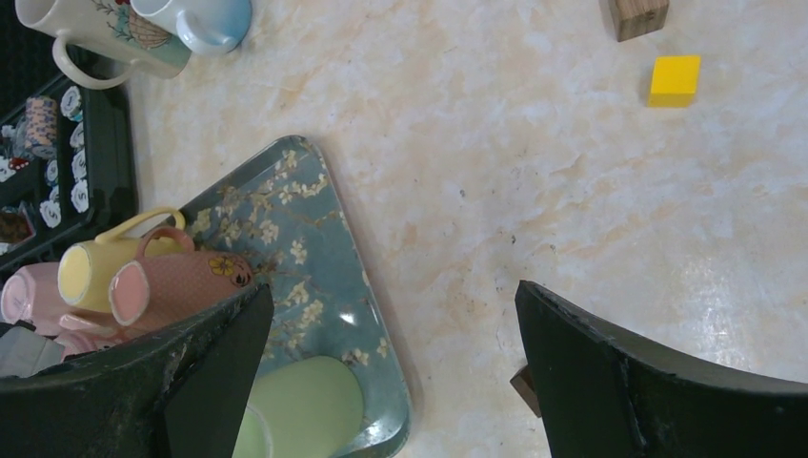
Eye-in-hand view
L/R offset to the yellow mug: left by 277 mm
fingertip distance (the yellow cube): 243 mm
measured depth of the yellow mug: 369 mm
